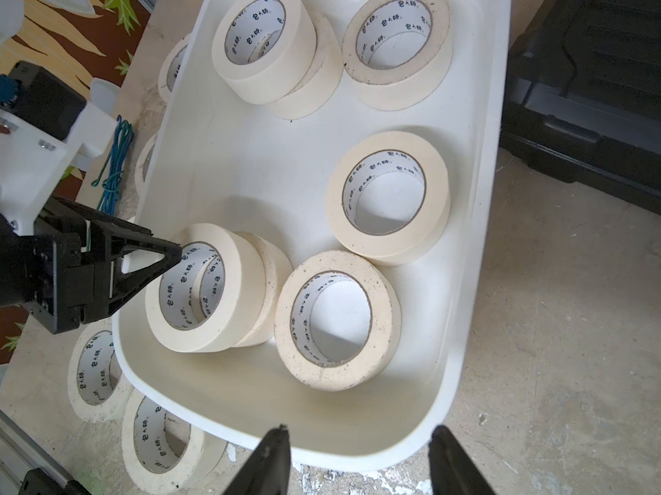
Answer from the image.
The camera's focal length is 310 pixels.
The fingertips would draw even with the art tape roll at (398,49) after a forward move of 14.2in.
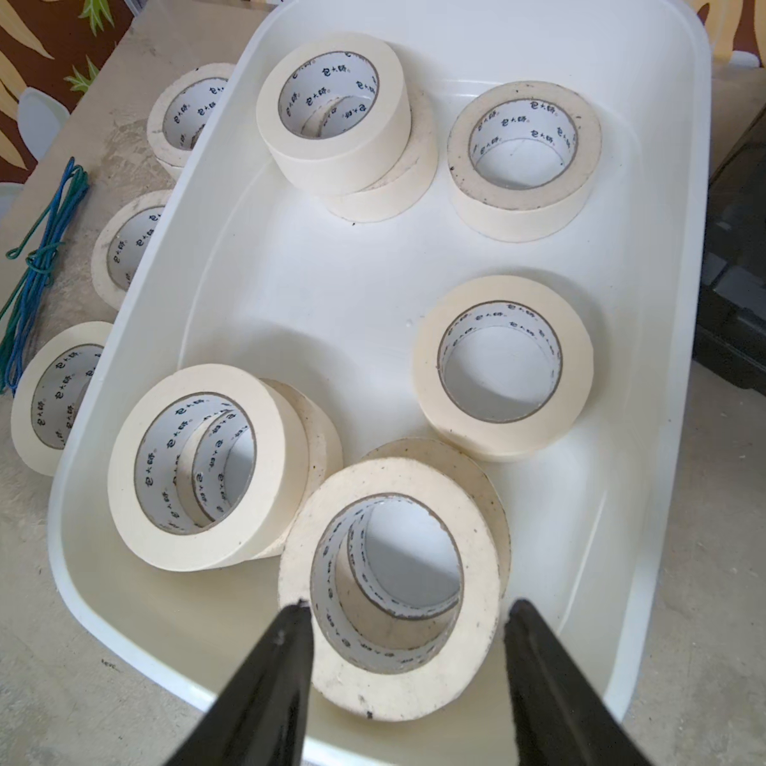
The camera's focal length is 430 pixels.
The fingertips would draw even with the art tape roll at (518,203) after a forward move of 10.7in.
